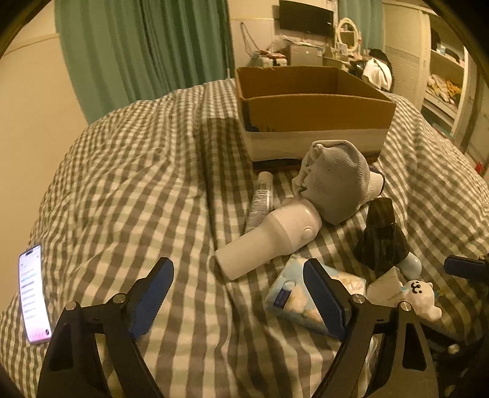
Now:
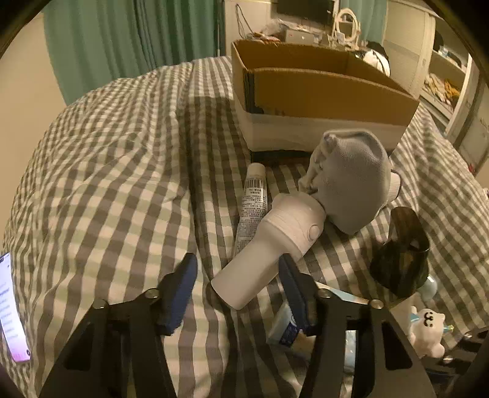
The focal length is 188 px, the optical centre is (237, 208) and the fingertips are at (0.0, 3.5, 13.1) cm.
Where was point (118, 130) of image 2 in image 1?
[145, 146]
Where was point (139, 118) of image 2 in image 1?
[162, 136]
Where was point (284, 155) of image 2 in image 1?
[280, 163]
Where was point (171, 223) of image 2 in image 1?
[192, 214]
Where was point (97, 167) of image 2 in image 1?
[131, 173]
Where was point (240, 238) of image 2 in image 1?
[248, 228]
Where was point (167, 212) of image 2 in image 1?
[189, 206]
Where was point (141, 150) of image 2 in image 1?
[166, 162]
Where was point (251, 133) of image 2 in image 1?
[251, 147]
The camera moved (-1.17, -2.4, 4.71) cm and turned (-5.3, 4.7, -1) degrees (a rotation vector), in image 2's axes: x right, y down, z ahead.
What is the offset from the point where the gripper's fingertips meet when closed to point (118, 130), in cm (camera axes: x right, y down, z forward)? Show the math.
Same point in image 1: (145, 146)
Lens distortion: too large to triangulate
Depth by eye ≈ 18.7 cm
Right of the camera ≈ -15.0 cm
Down from the camera ≈ -9.8 cm
Offset = (right, down, depth) − fingertips = (-15.0, -9.8, 18.7) − (0.0, 3.5, 13.1) = (-15.0, -13.3, 5.6) cm
Would closing now pinch that exact spot? no
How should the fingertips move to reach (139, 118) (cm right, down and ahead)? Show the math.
Same point in image 1: (162, 136)
Lens distortion: too large to triangulate
Depth by eye ≈ 20.8 cm
Right of the camera ≈ -13.3 cm
Down from the camera ≈ -12.3 cm
Offset = (right, down, depth) − fingertips = (-13.3, -12.3, 20.8) − (0.0, 3.5, 13.1) = (-13.3, -15.8, 7.7) cm
Would closing now pinch that exact spot? no
